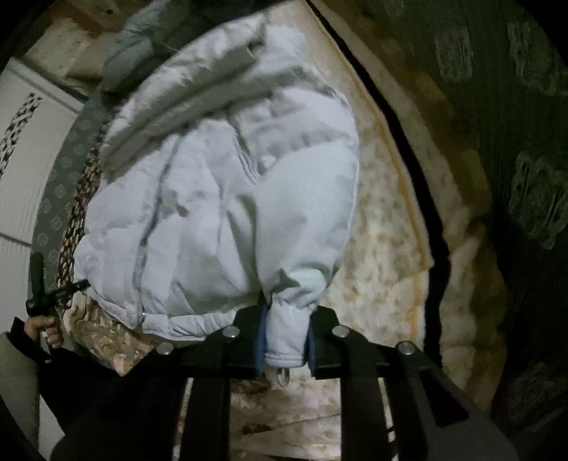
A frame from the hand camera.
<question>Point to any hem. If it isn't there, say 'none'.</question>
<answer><284, 340></answer>
